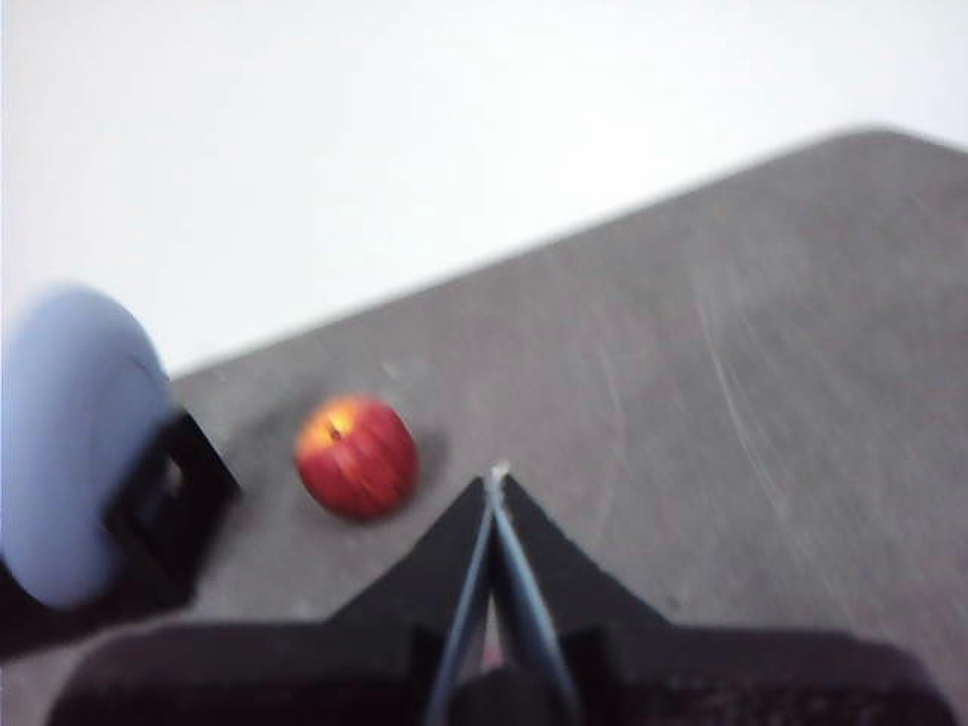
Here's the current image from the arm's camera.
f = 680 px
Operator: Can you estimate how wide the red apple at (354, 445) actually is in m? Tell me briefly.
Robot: 0.081 m wide.
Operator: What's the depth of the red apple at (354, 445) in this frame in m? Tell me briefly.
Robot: Roughly 0.417 m from the viewpoint.
